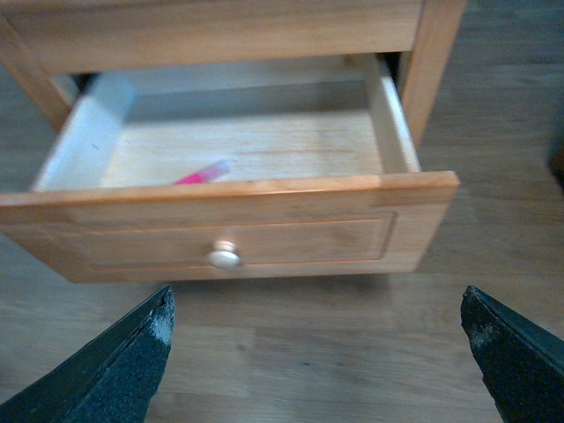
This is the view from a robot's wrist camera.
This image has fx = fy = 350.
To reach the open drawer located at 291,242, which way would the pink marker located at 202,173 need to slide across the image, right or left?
Right

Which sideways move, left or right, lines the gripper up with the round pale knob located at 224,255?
Left

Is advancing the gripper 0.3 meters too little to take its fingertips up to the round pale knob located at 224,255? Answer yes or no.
No

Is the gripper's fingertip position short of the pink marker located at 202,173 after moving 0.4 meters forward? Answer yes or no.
No

